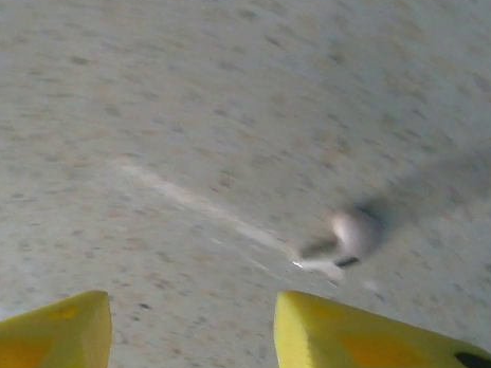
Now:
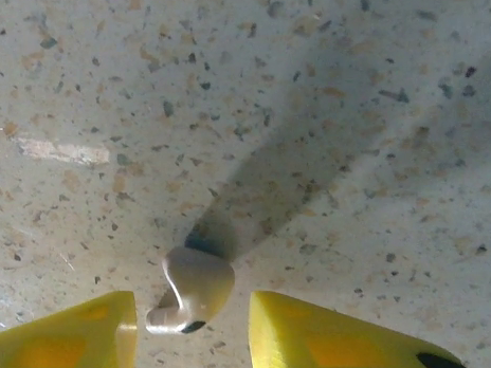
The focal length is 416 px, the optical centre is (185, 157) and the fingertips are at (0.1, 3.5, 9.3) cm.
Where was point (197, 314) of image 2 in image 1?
[352, 253]
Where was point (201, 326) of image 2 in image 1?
[356, 261]
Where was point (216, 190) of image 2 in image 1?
[392, 181]
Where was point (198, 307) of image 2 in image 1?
[353, 249]
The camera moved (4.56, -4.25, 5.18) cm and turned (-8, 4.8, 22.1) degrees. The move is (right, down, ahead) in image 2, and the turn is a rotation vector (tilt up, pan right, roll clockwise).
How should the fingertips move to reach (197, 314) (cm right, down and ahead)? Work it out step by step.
In image 1: (352, 253)
Lens distortion: small
With the camera's turn undone = (352, 253) rotated by (8, -4.8, -22.1) degrees = (324, 133)
Shift in y = 133 − 314 = -181 px
Pixels from centre = 133 − 157 = -24 px
Depth = (focal length × move down − pixels from centre × move ahead) / shift = (416 × (-4.25) − (-24) × 5.18) / (-181) = (-1768 − (-124.32)) / (-181) = -1643.68 / (-181) = 9.1 cm
Right of the camera = (x − centre x) × depth / focal length = (197 − 185) × 9.1 / 416 = 0.3 cm
Down from the camera = (y − centre y) × depth / focal length = (314 − 157) × 9.1 / 416 = 3.4 cm
Offset = (right, down, depth) − fingertips = (0.3, 3.4, 9.1) − (0.1, 3.5, 9.3) = (0.2, -0.1, -0.2) cm
Between the fingers? yes
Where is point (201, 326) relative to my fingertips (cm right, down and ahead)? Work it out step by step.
In image 1: (356, 261)
Lens distortion: small
With the camera's turn undone = (356, 261) rotated by (8, -4.8, -22.1) degrees = (330, 138)
Shift in y = 138 − 326 = -188 px
Pixels from centre = 138 − 157 = -19 px
Depth = (focal length × move down − pixels from centre × move ahead) / shift = (416 × (-4.25) − (-19) × 5.18) / (-188) = (-1768 − (-98.42)) / (-188) = -1669.58 / (-188) = 8.9 cm
Right of the camera = (x − centre x) × depth / focal length = (201 − 185) × 8.9 / 416 = 0.3 cm
Down from the camera = (y − centre y) × depth / focal length = (326 − 157) × 8.9 / 416 = 3.6 cm
Offset = (right, down, depth) − fingertips = (0.3, 3.6, 8.9) − (0.1, 3.5, 9.3) = (0.2, 0.1, -0.4) cm
Between the fingers? yes
